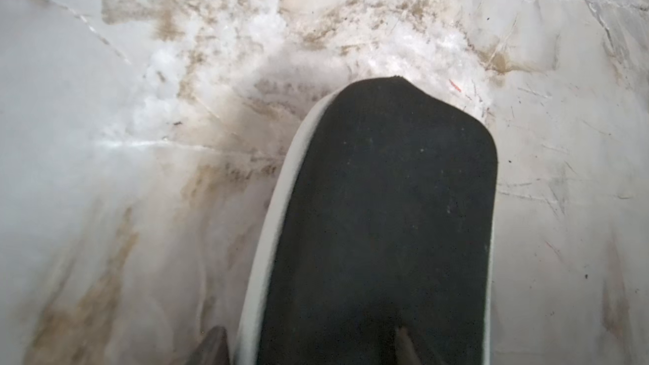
1. Which gripper-frame move puts the fingers right at the black sleeve near column 378, row 235? Use a full sentence.
In gripper coordinates, the offset from the fingertips to the black sleeve near column 378, row 235 is 18 millimetres to the right, 23 millimetres up and 15 millimetres forward.
